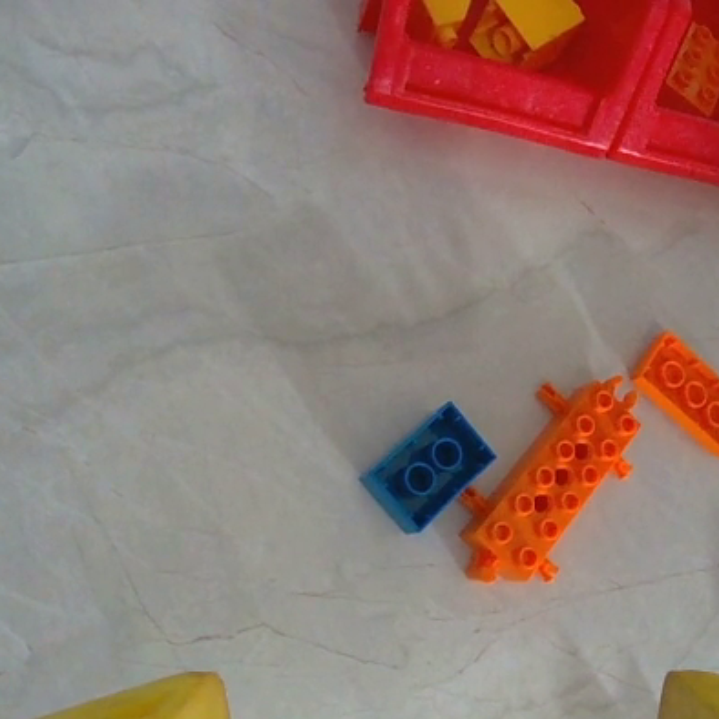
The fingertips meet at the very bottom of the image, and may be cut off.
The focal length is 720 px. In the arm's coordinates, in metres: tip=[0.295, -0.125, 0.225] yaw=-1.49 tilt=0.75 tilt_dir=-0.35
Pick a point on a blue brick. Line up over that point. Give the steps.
Blue brick: at (444, 455)
Where the gripper would land: (247, 636)
Error right in the image ≈ 0.075 m
Error up in the image ≈ 0.074 m
Image right, in the arm's axes = (cos(yaw), sin(yaw)) = (cos(-1.49), sin(-1.49)) = (0.081, -0.997)
Image up, in the arm's axes = (-sin(yaw), cos(yaw)) = (0.997, 0.081)
Move = error right · image right + error up · image up = 0.075 · (0.081, -0.997) + 0.074 · (0.997, 0.081) = (0.080, -0.069) m
Goal = tip + move = (0.295, -0.125) + (0.080, -0.069) = (0.375, -0.194) m
Length of the move = √(0.080² + (-0.069)²) = 0.106 m
Lined up before moving (within 0.02 m)? 0.106 ≥ 0.02, so no
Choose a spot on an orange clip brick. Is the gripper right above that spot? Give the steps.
Orange clip brick: at (517, 524)
Where the gripper would land: (247, 636)
Error right in the image ≈ 0.108 m
Error up in the image ≈ 0.045 m
Image right, in the arm's axes = (cos(yaw), sin(yaw)) = (cos(-1.49), sin(-1.49)) = (0.081, -0.997)
Image up, in the arm's axes = (-sin(yaw), cos(yaw)) = (0.997, 0.081)
Move = error right · image right + error up · image up = 0.108 · (0.081, -0.997) + 0.045 · (0.997, 0.081) = (0.054, -0.104) m
Goal = tip + move = (0.295, -0.125) + (0.054, -0.104) = (0.349, -0.229) m
Length of the move = √(0.054² + (-0.104)²) = 0.117 m
Lined up (within 0.02 m)? 0.117 ≥ 0.02, so no
